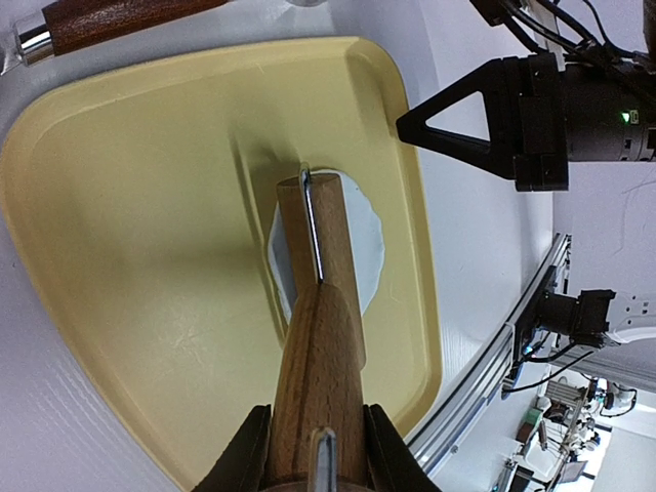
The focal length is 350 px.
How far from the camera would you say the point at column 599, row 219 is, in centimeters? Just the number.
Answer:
51.2
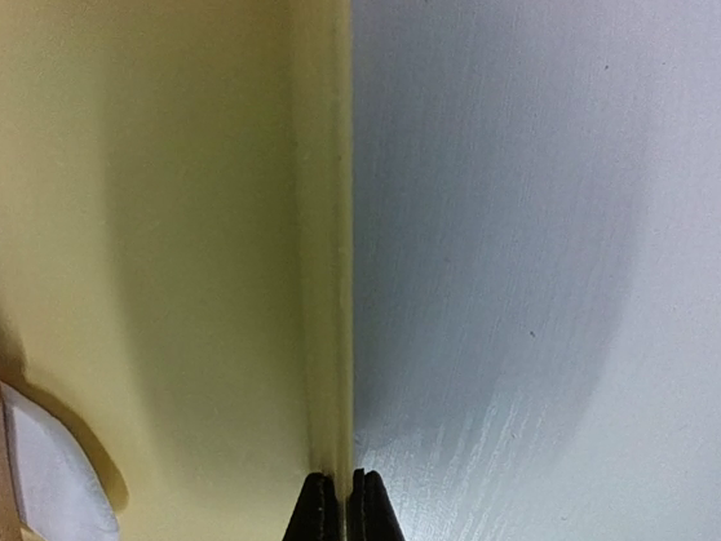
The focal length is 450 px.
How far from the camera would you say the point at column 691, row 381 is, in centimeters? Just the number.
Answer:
9.9
